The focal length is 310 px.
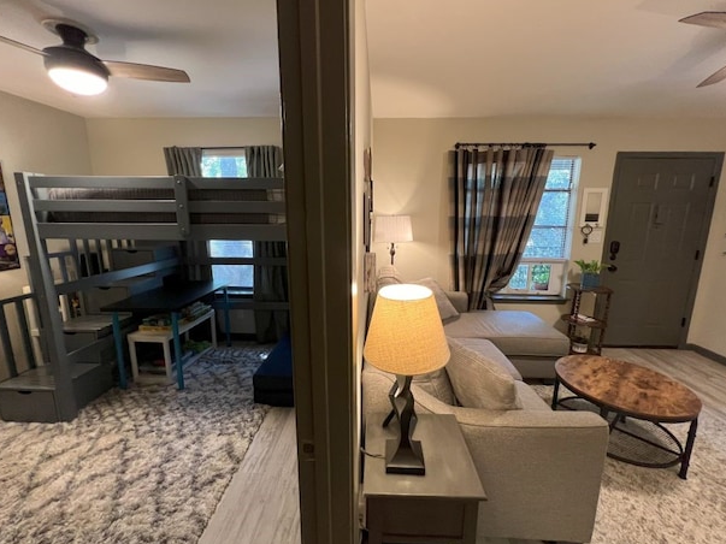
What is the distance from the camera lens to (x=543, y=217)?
11.2ft

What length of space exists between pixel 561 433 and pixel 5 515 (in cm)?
275

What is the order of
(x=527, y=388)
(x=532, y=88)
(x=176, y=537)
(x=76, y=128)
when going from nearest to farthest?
(x=176, y=537)
(x=527, y=388)
(x=532, y=88)
(x=76, y=128)

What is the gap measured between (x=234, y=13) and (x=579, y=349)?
12.8ft

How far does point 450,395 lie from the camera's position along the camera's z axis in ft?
5.56

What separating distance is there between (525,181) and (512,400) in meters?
2.53

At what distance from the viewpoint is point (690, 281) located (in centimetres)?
332

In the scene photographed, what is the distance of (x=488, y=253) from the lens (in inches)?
131

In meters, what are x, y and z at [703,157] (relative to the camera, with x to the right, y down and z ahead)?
(3.45, -1.16, 3.10)

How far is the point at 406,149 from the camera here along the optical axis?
130 inches

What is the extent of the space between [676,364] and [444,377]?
3.07 m

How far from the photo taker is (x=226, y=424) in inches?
91.5

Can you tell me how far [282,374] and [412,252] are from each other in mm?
1865

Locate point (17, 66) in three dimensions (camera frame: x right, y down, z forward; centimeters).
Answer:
(-236, -141, 218)

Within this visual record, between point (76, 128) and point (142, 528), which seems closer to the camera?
point (142, 528)

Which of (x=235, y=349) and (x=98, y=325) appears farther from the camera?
(x=235, y=349)

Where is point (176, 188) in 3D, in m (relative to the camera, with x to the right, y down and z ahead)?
(-1.28, -0.57, 2.17)

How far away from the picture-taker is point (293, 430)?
233cm

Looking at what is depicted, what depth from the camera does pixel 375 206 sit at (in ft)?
11.2

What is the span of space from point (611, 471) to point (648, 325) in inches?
94.7

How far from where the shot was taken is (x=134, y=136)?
339 cm

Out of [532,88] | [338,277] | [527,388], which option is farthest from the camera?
[532,88]

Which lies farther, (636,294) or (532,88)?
(636,294)
